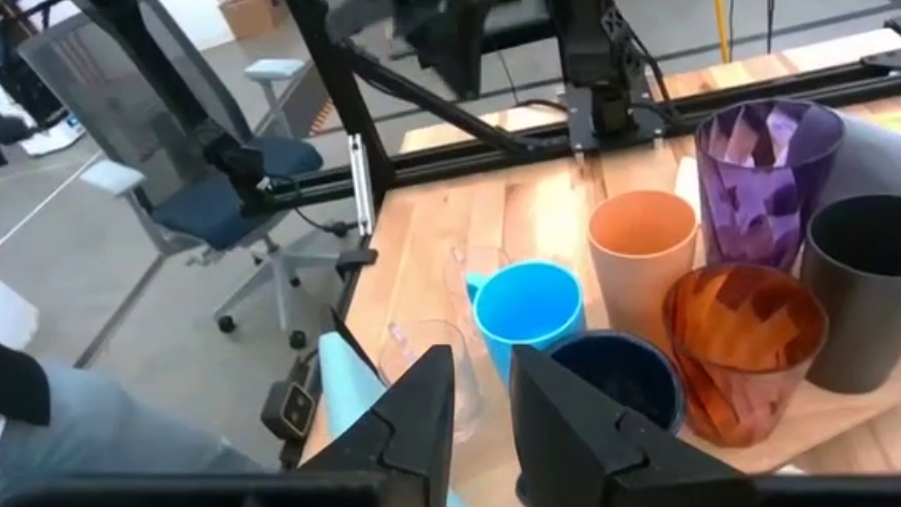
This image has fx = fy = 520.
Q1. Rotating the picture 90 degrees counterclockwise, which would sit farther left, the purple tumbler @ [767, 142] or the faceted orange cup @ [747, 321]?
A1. the purple tumbler

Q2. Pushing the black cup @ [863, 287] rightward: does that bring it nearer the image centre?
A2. no

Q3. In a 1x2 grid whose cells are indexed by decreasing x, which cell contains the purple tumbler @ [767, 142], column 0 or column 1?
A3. column 0

